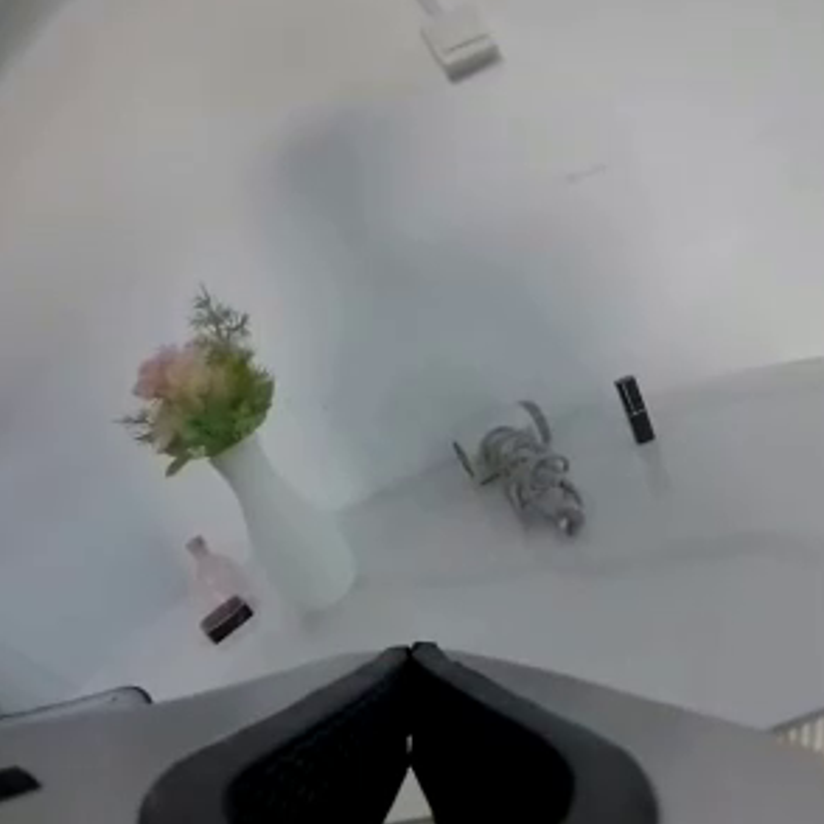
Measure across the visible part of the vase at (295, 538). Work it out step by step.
Physical span ≈ 18.8 cm
Edges: (247, 442), (328, 605)
Span in pixels = √((328 - 247)² + (605 - 442)²) = 182 px
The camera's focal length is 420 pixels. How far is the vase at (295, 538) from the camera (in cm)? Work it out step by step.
Depth = focal length × physical span / span in pixels = 420 × 18.8 / 182 = 43.4 cm
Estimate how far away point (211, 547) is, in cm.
80.6
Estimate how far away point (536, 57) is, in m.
0.491
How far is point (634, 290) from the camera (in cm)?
56.8
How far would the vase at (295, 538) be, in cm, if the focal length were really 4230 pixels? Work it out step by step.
Depth = focal length × physical span / span in pixels = 4230 × 18.8 / 182 = 436.9 cm
